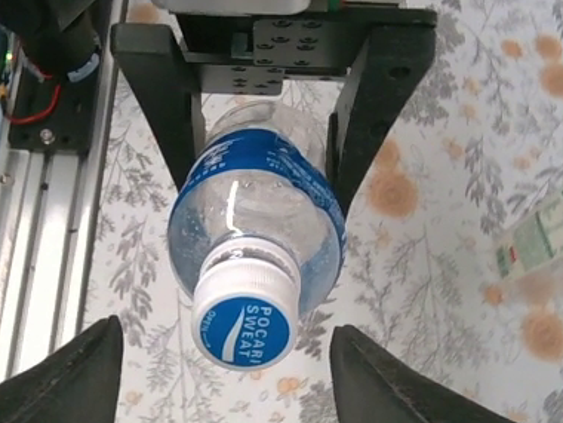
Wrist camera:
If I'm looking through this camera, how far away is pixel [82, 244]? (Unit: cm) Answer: approx. 47.1 cm
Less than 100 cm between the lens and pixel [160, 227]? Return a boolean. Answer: true
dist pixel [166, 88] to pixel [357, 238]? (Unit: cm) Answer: approx. 31.8 cm
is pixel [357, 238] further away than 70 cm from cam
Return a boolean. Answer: false
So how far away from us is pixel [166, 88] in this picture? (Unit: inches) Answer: approx. 8.5 in
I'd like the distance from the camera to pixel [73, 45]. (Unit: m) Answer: approx. 0.485 m
